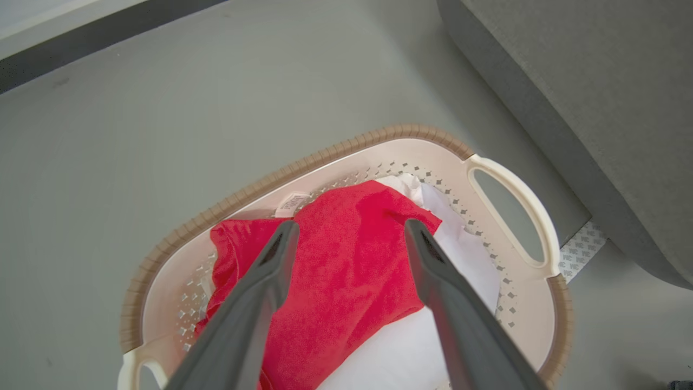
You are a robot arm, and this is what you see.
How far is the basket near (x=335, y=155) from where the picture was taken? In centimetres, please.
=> 22.3
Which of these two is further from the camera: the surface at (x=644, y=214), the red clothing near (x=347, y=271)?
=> surface at (x=644, y=214)
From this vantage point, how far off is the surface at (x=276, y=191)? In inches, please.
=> 8.8
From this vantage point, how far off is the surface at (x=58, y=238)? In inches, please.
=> 12.5
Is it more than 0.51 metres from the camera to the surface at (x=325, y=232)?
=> nope
